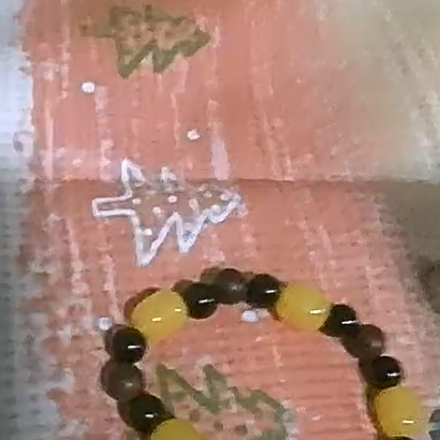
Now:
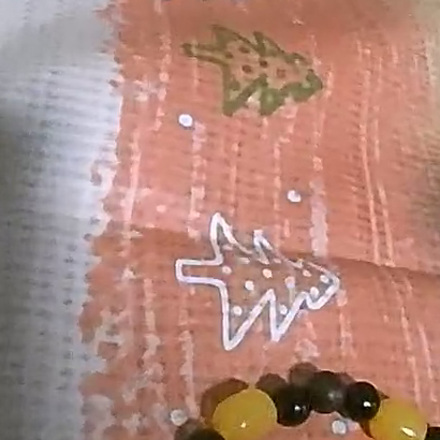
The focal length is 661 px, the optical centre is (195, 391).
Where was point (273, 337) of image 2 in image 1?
[181, 250]
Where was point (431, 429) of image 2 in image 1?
[335, 307]
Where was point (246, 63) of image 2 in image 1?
[136, 32]
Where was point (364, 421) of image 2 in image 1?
[271, 307]
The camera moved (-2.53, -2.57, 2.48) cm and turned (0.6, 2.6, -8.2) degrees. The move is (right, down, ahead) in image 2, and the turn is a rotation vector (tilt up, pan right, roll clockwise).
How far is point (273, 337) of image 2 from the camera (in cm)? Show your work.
Match in image 1: (181, 250)
Lens distortion: small
With the camera's turn undone = (181, 250) rotated by (-0.6, -2.6, 8.2) degrees = (171, 254)
Disparity in x = 171 − 273 = -102 px
Pixels from centre = 171 − 195 = -24 px
Depth = (focal length × move right − pixels from centre × move ahead) ÷ disparity = (661 × (-2.53) − (-24) × 2.48) ÷ (-102) = (-1672.33 − (-59.52)) ÷ (-102) = -1612.81 ÷ (-102) = 15.8 cm
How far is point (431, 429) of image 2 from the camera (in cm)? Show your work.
Match in image 1: (335, 307)
Lens distortion: too large to triangulate
Estimated depth ≈ 15.9 cm
